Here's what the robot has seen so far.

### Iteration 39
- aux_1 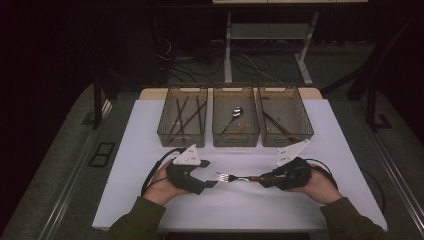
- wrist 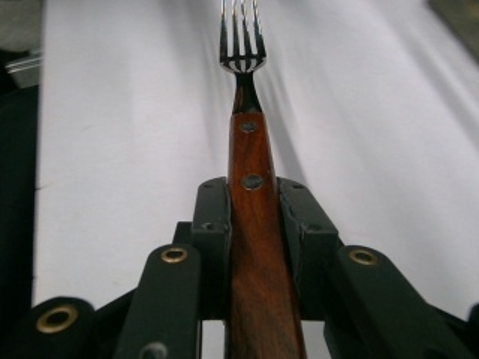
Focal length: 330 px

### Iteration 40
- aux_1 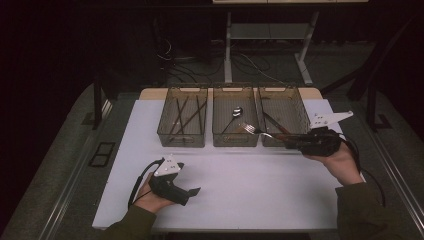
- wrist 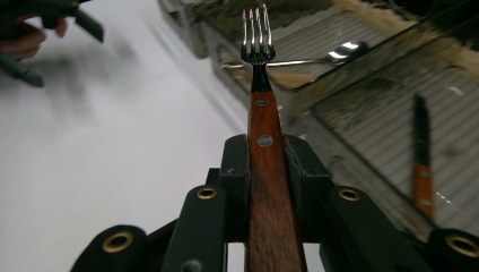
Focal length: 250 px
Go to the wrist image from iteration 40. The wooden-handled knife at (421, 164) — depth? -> That's 22.2 cm.
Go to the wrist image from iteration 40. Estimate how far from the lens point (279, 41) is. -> Roughly 35.5 cm from the viewpoint.
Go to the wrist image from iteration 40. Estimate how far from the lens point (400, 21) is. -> Close to 33.3 cm.
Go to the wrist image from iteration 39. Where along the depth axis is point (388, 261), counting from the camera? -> Somewhere near 6.9 cm.
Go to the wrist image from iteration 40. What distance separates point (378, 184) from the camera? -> Close to 14.6 cm.
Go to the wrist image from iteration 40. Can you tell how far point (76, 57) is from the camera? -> Somewhere near 37.5 cm.
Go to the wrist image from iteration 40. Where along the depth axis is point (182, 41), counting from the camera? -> Roughly 37.6 cm from the viewpoint.
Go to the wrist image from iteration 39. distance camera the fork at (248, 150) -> About 11.4 cm from the camera.
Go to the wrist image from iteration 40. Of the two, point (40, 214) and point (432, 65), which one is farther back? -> Probably point (432, 65).
